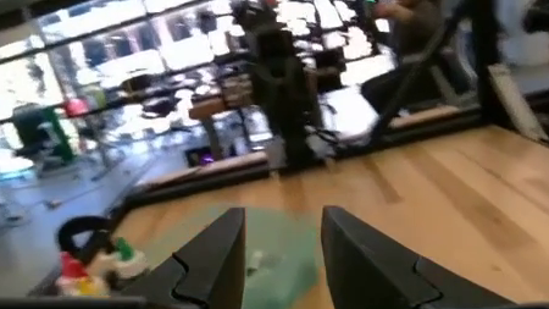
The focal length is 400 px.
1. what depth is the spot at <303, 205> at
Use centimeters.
62.5 centimeters.
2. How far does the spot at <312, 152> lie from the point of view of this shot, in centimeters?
77.5 centimeters.
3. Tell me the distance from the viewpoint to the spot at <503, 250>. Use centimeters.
41.2 centimeters.
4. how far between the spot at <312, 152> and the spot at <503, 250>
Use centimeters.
40.9 centimeters.
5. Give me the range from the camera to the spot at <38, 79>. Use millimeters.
4271 millimeters.
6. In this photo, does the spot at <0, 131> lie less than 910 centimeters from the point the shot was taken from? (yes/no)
Yes.
